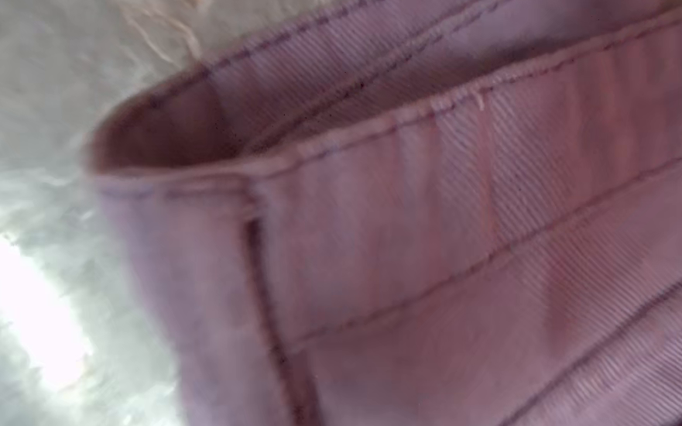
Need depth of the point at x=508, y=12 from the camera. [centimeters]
11.8 cm
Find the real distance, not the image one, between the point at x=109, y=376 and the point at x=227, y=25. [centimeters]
8.1 cm
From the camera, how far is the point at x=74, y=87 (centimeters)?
12.3 cm
